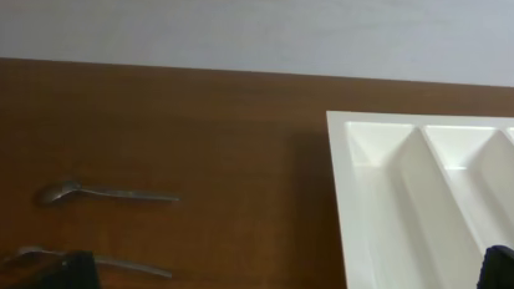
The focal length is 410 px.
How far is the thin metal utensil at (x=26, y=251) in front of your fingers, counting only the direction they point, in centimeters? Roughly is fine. 16
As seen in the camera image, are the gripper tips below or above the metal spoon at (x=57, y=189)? below
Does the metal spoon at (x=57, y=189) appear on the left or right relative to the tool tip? left
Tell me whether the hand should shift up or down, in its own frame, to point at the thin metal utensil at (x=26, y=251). down
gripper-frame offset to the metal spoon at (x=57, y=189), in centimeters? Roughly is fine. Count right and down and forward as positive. -22, 14, 24
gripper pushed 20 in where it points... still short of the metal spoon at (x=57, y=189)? nope
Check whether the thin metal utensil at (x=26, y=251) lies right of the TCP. nope
